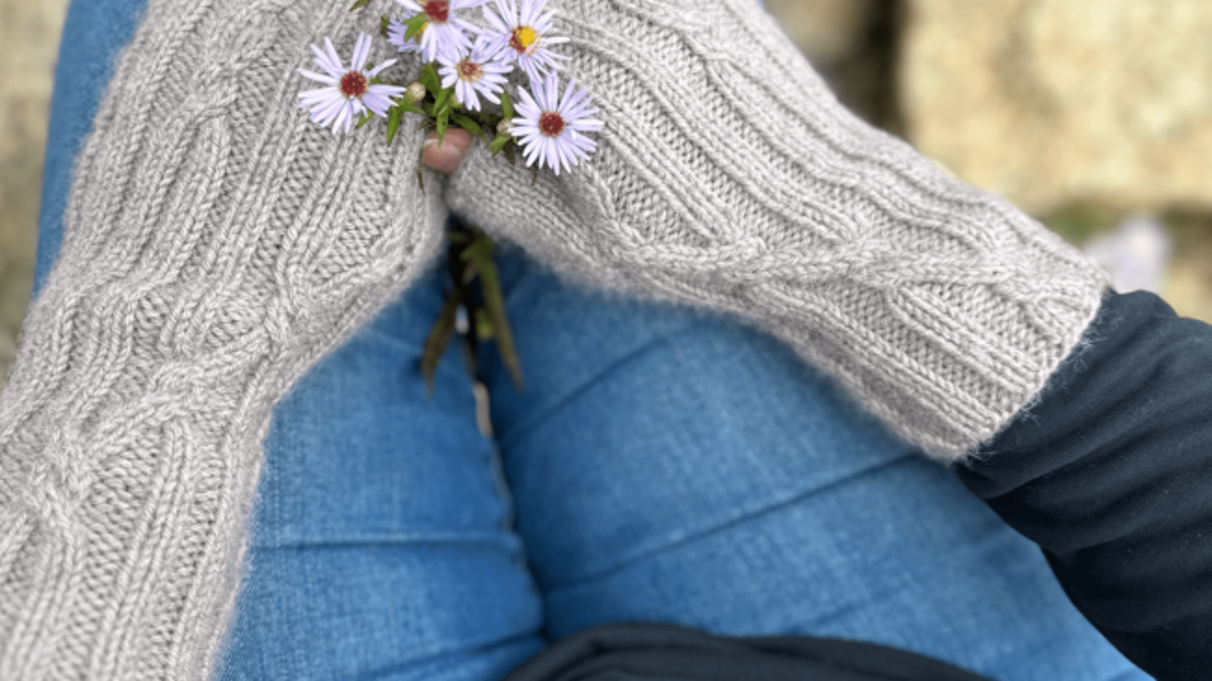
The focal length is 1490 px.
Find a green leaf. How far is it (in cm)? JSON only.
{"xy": [495, 304], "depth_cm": 47.6}
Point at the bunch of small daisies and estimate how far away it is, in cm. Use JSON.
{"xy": [454, 15], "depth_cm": 39.3}
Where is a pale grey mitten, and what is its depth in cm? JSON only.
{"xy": [170, 335], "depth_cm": 39.5}
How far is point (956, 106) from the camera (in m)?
0.768
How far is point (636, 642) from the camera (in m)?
0.430
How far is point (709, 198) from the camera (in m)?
0.421
